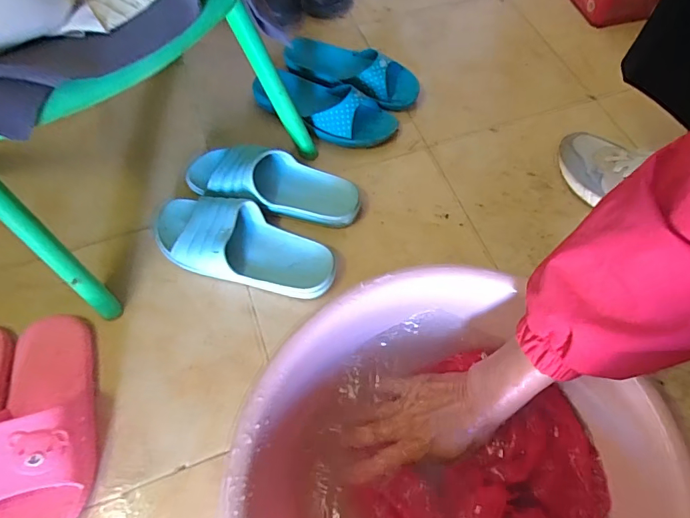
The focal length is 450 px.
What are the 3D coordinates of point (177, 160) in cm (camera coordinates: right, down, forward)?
(-23.4, -13.9, 65.4)

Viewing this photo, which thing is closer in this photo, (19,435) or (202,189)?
(19,435)

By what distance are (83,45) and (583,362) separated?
1.539 ft

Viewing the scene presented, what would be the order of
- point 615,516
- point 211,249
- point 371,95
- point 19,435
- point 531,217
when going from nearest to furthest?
1. point 615,516
2. point 19,435
3. point 211,249
4. point 531,217
5. point 371,95

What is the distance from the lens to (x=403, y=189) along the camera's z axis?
61.0cm

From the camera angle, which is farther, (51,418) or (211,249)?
(211,249)

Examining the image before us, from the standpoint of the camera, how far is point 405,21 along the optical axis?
784 millimetres

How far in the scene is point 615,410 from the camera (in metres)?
0.377

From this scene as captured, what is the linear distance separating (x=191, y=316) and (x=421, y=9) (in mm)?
655

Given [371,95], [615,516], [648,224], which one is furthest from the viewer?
[371,95]

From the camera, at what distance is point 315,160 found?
2.112 ft

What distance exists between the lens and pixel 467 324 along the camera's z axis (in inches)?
17.60

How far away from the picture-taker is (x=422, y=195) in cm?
60.5

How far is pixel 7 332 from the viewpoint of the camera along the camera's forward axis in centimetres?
54.7

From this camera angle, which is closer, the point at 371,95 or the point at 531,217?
the point at 531,217

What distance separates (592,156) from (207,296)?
0.529 m

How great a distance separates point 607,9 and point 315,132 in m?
0.577

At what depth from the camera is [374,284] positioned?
39.5cm

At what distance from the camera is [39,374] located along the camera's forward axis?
501 mm

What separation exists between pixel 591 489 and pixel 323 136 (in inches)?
21.00

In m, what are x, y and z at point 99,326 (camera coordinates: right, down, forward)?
(-0.278, 0.076, 0.540)

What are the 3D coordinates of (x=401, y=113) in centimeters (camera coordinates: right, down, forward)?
(8.7, -22.2, 67.6)

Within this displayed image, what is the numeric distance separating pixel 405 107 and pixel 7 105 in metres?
0.483
